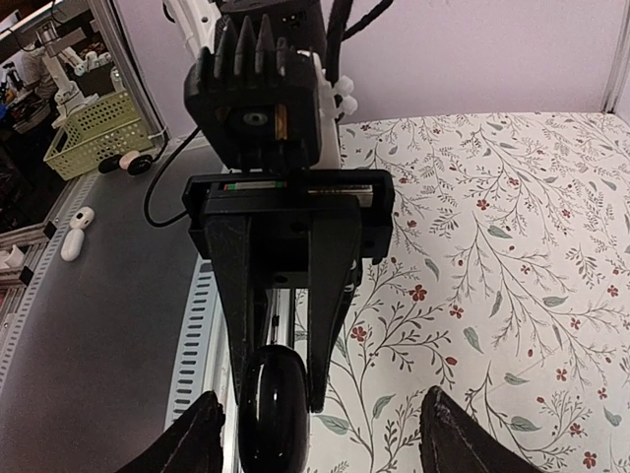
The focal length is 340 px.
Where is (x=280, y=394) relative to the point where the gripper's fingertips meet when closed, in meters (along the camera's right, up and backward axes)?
(-0.013, 0.002, -0.004)

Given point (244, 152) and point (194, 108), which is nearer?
point (194, 108)

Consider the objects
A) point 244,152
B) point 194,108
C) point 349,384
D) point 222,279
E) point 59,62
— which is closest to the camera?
point 194,108

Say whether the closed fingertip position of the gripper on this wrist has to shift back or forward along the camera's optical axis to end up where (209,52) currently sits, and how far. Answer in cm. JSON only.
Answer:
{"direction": "back", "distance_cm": 1.8}

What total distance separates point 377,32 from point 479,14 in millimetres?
195

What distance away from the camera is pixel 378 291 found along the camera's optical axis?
352 millimetres

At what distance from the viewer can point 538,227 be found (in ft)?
1.199

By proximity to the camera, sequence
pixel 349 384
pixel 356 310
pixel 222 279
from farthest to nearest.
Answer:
1. pixel 356 310
2. pixel 349 384
3. pixel 222 279

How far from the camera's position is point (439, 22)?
482 mm

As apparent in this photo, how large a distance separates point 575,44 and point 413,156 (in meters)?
0.466

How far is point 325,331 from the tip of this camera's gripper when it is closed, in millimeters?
32

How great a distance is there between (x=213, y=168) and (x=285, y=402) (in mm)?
513

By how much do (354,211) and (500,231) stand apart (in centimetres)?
31.5

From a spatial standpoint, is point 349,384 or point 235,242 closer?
point 235,242

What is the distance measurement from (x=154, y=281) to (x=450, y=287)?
367 mm

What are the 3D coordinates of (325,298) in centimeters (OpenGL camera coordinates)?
(0.3, -2.4, -12.6)

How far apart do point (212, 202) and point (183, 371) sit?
25.8cm

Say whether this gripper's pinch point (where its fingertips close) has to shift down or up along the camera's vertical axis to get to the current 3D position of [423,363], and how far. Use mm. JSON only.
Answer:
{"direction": "down", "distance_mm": 69}

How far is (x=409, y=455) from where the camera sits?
23.8 centimetres

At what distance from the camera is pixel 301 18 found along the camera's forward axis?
14.7 centimetres

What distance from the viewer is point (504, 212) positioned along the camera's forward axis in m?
0.390

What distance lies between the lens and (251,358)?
11.0 cm

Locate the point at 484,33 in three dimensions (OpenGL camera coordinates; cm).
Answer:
(30.9, 36.7, -48.7)

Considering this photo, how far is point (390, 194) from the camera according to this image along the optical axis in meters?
0.152

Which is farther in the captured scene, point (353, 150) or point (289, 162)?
point (353, 150)

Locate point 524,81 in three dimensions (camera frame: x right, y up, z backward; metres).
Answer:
(0.425, 0.314, -0.548)

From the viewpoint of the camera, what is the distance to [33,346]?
0.365m
